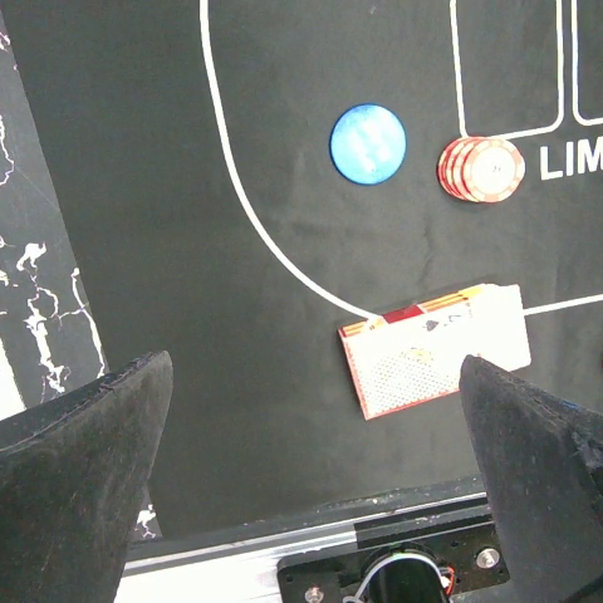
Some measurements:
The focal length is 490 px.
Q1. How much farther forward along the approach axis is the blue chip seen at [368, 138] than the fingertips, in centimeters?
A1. 19.9

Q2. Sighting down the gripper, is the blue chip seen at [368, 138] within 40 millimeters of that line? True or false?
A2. false

